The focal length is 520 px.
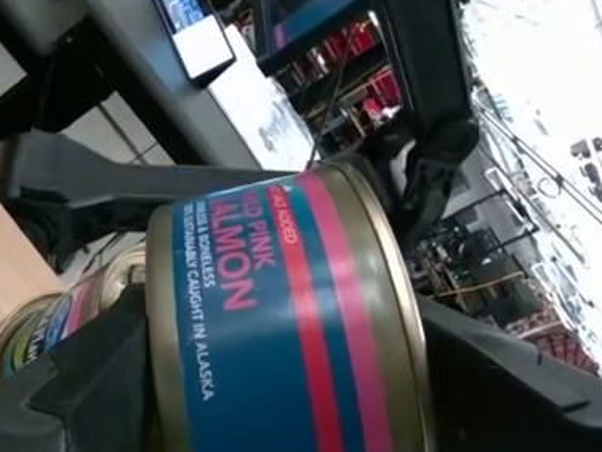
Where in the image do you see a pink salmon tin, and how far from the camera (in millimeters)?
(279, 339), 95 millimeters

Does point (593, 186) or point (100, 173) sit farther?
point (593, 186)

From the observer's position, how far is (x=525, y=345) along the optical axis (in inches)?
3.24

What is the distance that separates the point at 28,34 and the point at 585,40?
379.1 cm

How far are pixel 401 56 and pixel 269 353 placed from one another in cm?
25.7

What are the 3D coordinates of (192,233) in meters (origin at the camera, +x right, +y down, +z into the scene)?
(-0.023, 0.002, 0.107)

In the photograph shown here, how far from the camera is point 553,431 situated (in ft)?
0.221

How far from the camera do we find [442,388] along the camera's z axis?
0.299 feet

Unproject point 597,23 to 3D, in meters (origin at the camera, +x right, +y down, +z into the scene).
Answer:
(1.818, -1.258, 3.456)

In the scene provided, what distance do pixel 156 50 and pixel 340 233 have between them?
2.051 feet

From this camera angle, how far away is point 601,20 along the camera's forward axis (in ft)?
11.185

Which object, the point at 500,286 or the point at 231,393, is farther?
the point at 500,286

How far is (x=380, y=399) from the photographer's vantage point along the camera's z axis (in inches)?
3.76

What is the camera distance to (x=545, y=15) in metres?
3.550

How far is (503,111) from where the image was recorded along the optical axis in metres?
3.948

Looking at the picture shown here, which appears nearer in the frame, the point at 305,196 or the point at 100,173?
the point at 305,196

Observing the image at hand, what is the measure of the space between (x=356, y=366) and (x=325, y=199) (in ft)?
0.113

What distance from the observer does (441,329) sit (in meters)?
0.091
